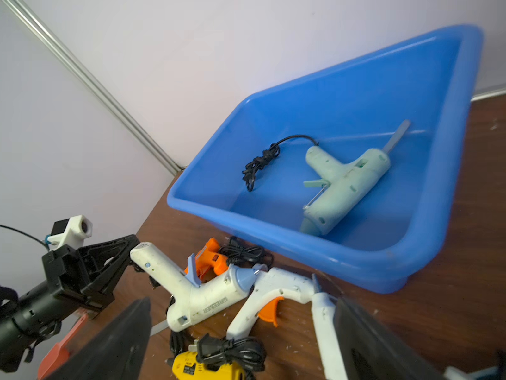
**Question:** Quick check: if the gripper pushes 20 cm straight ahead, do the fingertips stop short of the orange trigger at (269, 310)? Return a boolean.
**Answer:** false

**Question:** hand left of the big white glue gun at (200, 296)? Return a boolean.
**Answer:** false

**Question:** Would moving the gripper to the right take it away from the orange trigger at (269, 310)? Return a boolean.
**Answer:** false

